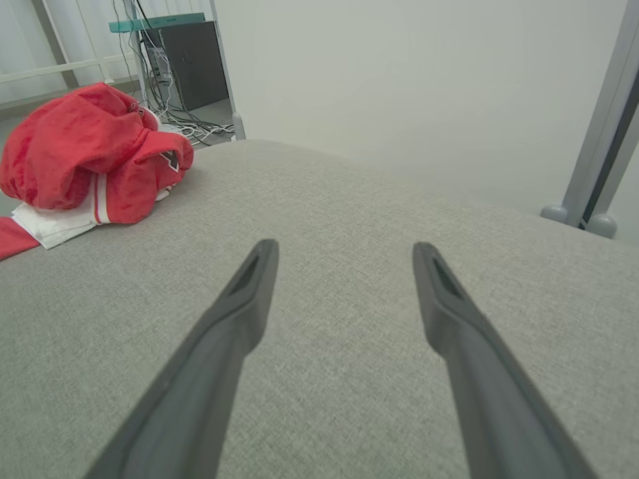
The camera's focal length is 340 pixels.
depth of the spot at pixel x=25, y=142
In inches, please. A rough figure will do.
13 in, roughly.
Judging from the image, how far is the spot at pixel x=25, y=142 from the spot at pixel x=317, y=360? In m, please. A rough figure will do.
Somewhere around 0.35 m.
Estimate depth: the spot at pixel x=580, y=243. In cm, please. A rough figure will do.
The depth is 27 cm.
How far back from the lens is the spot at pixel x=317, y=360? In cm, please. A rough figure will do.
19 cm or so.
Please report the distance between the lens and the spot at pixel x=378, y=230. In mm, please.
Looks like 296 mm.
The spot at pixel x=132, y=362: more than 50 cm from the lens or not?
no
